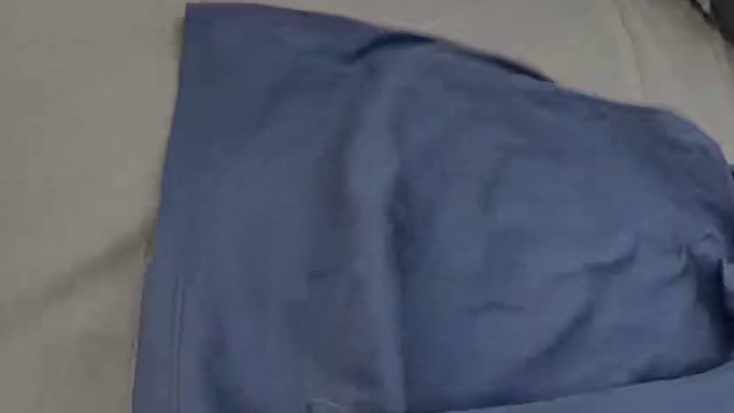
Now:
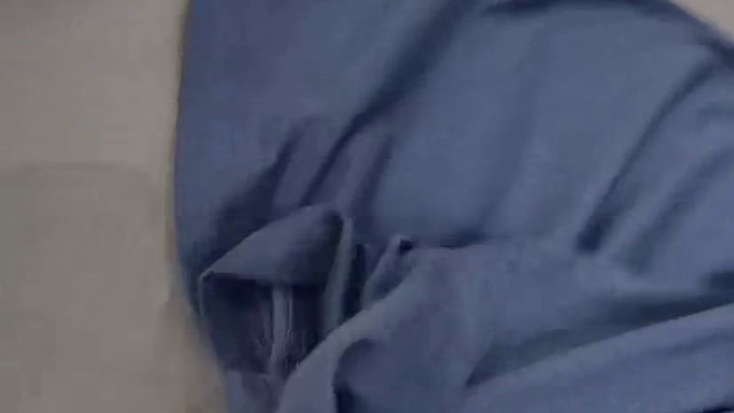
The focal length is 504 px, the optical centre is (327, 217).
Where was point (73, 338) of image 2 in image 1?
out of view
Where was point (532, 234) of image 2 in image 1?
out of view
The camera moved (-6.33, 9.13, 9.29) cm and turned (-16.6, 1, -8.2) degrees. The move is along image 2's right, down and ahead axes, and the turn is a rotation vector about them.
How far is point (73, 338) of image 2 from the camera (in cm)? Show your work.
In image 1: out of view, so can't triangulate
Estimated depth ≈ 12.1 cm
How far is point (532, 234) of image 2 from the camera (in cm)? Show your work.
In image 1: out of view, so can't triangulate
Estimated depth ≈ 18.2 cm
